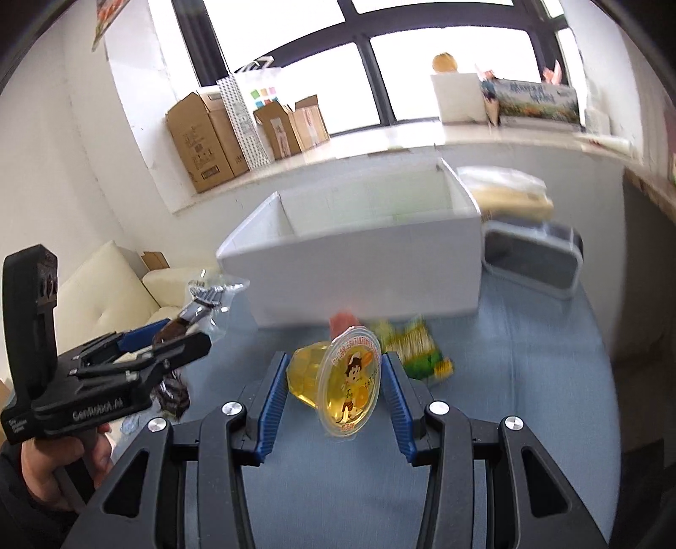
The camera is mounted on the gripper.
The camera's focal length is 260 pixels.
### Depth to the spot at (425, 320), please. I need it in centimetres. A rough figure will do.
27 centimetres

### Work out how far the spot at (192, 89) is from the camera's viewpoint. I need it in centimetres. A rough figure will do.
78 centimetres

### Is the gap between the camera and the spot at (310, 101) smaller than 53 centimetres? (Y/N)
N

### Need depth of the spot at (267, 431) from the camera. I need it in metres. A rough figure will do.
0.07 metres

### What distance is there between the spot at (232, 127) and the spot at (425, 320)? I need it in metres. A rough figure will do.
0.92 metres

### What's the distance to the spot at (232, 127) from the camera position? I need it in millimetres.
758 millimetres

